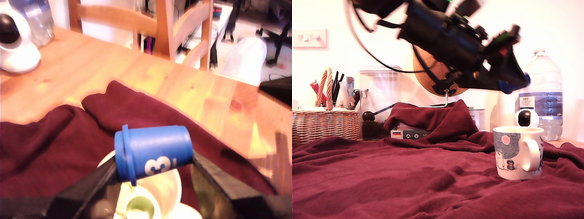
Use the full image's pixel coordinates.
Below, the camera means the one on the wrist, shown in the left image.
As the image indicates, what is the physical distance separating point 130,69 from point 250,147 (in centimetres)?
28.5

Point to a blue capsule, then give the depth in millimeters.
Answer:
[153, 153], 112 millimeters

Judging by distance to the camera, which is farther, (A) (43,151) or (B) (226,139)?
(B) (226,139)

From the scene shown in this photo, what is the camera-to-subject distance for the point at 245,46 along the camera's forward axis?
1.578 m

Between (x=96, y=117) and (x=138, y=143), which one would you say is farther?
(x=96, y=117)

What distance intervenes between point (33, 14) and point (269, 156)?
53.3cm

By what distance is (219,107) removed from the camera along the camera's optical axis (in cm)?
38.9

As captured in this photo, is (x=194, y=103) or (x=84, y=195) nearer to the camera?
(x=84, y=195)

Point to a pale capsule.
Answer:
[136, 208]

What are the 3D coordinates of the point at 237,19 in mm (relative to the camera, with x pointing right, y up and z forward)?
(1051, 1080, 2430)

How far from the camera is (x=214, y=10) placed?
1.589 meters

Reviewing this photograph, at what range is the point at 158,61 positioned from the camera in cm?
49.1

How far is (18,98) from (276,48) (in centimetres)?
223.8

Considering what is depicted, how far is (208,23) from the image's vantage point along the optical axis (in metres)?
0.725

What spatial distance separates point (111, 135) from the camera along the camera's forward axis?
1.034 ft

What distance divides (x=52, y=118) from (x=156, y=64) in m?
0.262

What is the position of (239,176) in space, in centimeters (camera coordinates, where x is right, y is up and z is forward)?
(12.4, -8.8, 28.0)

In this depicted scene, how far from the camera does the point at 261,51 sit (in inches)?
61.47

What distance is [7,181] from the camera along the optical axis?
0.265 metres
